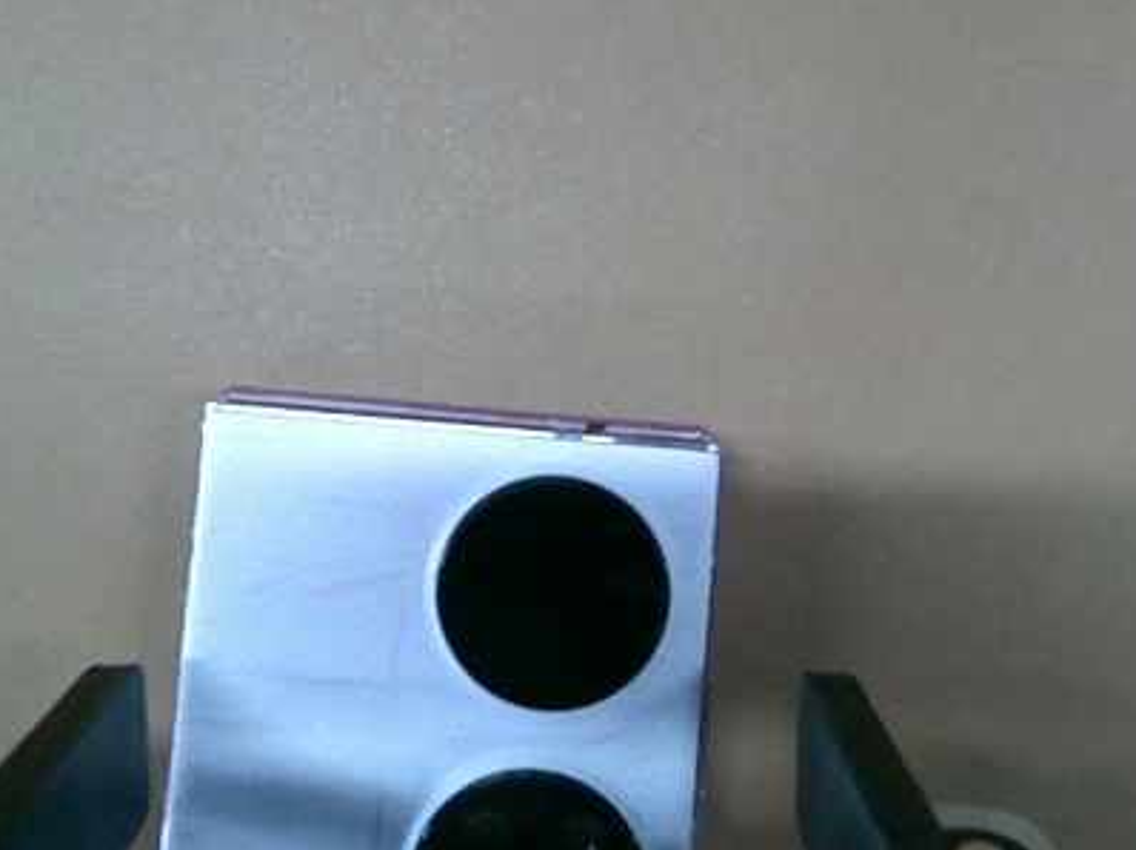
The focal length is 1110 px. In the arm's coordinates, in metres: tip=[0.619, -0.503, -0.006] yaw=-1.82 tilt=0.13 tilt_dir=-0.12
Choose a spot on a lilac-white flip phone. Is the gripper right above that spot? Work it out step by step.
Lilac-white flip phone: pixel (438, 691)
Going straight down, the gripper lands at: (476, 695)
Error right in the picture ≈ -0.002 m
Error up in the picture ≈ 0.011 m
Picture right, in the arm's axes = (cos(yaw), sin(yaw)) = (cos(-1.82), sin(-1.82)) = (-0.247, -0.969)
Picture up, in the arm's axes = (-sin(yaw), cos(yaw)) = (0.969, -0.247)
Move = error right · picture right + error up · picture up = -0.002 · (-0.247, -0.969) + 0.011 · (0.969, -0.247) = (0.011, -0.001) m
Goal = tip + move = (0.619, -0.503) + (0.011, -0.001) = (0.630, -0.504) m
Distance to move = √(0.011² + (-0.001)²) = 0.011 m
Lined up (within 0.02 m)? 0.011 < 0.02, so yes
